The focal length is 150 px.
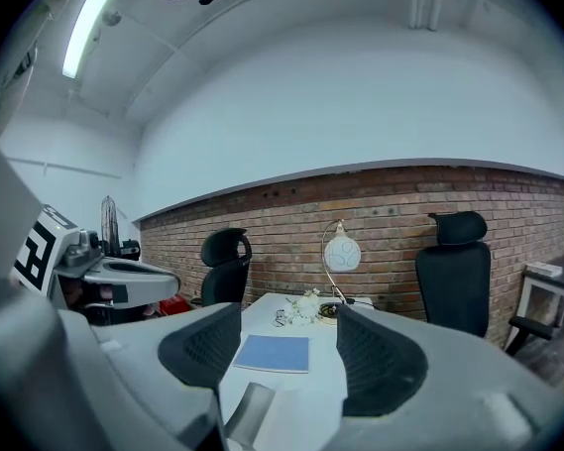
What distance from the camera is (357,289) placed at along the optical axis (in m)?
0.719

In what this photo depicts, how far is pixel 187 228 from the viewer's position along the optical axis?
4.254 feet

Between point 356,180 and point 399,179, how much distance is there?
0.241 metres

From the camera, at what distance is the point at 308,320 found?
51.6 cm

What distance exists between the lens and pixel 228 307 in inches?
3.12

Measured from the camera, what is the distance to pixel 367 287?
2.293ft

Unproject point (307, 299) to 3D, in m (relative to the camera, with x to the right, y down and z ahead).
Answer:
(0.098, 0.285, 0.529)

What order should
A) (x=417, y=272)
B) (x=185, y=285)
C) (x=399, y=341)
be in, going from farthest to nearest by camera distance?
(x=185, y=285)
(x=417, y=272)
(x=399, y=341)

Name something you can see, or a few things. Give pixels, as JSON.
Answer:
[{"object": "glasses case", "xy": [251, 412]}]

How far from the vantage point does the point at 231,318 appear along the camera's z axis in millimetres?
76

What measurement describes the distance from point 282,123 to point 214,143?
1.769 ft

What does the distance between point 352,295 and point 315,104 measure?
109.5 centimetres

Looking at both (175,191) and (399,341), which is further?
(175,191)

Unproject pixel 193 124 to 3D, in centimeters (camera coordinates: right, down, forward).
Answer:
(-81.1, -93.2, 113.1)

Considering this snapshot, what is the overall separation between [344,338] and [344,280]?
775 mm

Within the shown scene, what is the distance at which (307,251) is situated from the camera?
844 millimetres

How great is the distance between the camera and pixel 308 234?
0.846 metres

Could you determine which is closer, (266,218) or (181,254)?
(266,218)
